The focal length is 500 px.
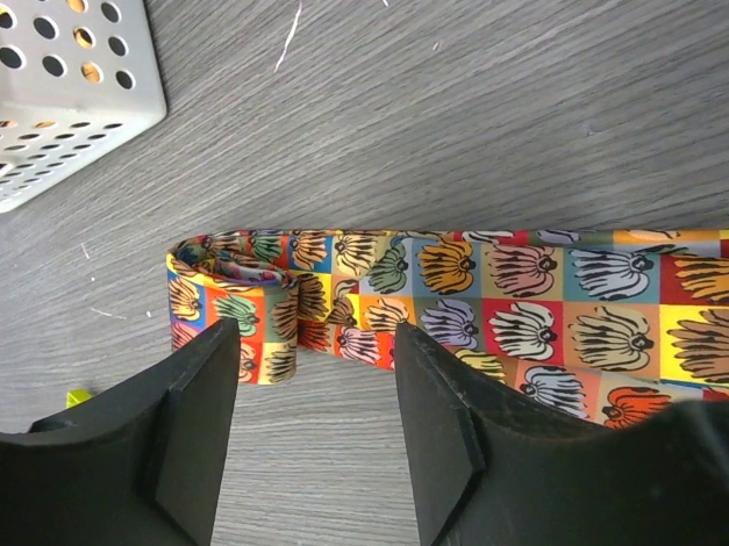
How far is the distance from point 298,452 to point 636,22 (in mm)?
194

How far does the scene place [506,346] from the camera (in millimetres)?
153

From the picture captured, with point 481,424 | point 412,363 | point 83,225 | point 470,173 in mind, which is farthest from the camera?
point 83,225

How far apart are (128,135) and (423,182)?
0.506ft

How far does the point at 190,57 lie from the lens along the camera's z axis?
218 millimetres

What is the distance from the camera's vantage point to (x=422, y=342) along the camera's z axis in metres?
0.12

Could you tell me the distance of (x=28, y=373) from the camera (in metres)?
0.36

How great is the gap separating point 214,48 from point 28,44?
0.231 ft

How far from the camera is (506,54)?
0.15 metres

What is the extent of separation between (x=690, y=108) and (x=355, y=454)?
0.521ft

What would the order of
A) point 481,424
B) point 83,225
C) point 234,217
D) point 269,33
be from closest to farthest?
point 481,424
point 269,33
point 234,217
point 83,225

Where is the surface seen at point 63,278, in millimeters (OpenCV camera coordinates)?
(-195, 3, 308)

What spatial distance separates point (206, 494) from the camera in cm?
10.4

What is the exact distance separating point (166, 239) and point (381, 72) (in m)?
0.14

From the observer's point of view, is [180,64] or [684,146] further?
[180,64]

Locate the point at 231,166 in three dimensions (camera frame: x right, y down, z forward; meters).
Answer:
(-0.058, -0.046, 0.214)

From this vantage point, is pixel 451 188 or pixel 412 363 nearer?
pixel 412 363

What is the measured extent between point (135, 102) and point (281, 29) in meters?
0.07

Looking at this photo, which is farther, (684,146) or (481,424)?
(684,146)

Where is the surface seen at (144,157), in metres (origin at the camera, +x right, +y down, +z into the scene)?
(-0.111, -0.059, 0.245)

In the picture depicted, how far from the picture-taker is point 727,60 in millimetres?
125

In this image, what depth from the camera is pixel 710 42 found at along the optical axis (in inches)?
4.97

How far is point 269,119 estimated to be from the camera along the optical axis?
200 mm
